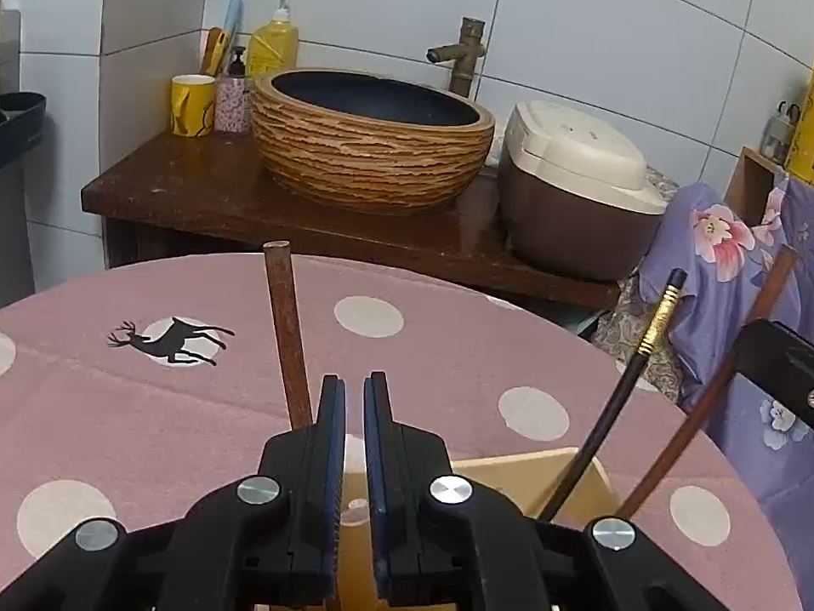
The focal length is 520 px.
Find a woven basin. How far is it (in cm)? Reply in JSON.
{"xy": [341, 136], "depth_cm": 65.1}
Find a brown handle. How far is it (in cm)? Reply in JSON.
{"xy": [780, 271], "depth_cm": 12.2}
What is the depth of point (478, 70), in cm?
99.9
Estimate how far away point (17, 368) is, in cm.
36.8
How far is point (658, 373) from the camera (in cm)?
69.0
